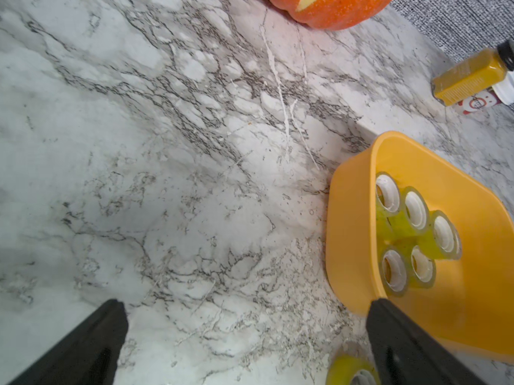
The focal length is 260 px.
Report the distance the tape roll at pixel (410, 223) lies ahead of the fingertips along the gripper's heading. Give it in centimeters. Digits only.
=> 13.5
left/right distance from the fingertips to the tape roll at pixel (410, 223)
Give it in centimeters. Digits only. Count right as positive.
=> +16.3
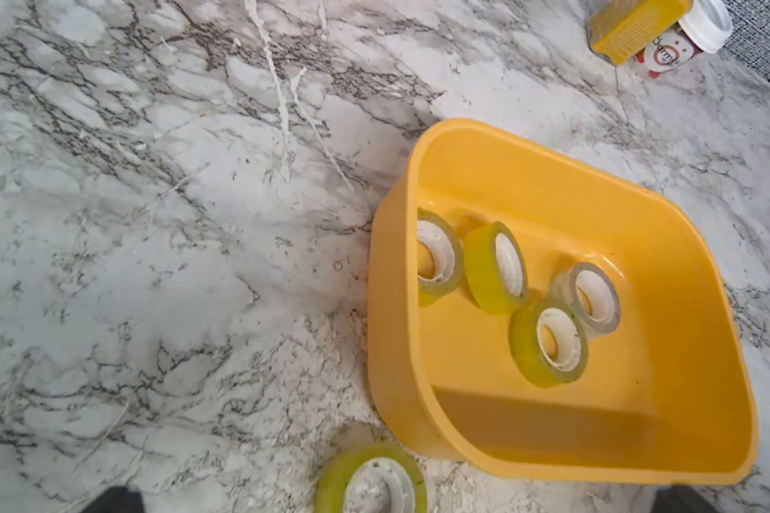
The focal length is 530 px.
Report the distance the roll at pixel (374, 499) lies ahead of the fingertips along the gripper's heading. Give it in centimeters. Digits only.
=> 9.5
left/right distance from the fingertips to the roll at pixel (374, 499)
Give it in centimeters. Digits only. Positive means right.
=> -0.6
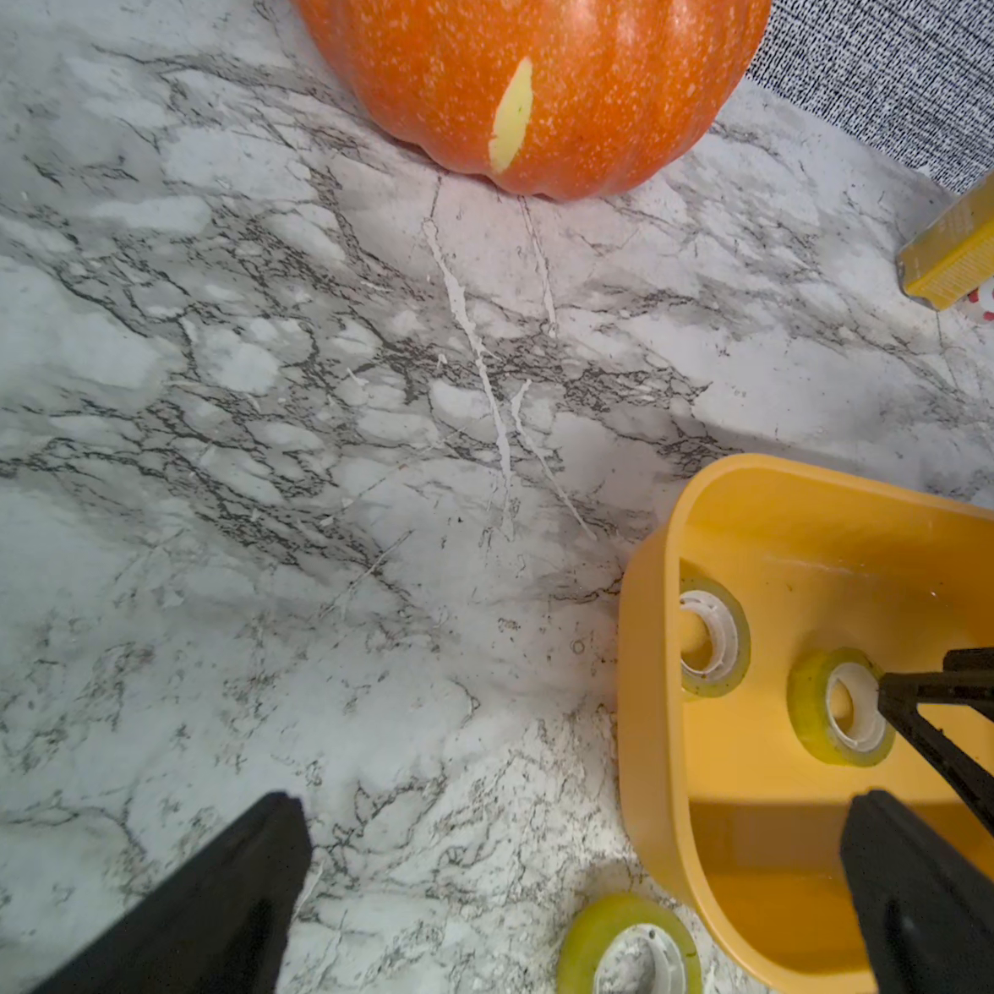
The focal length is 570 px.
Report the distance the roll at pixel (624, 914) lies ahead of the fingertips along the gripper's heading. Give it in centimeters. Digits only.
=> 4.9
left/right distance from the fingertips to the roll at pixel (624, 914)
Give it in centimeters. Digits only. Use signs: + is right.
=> +2.0
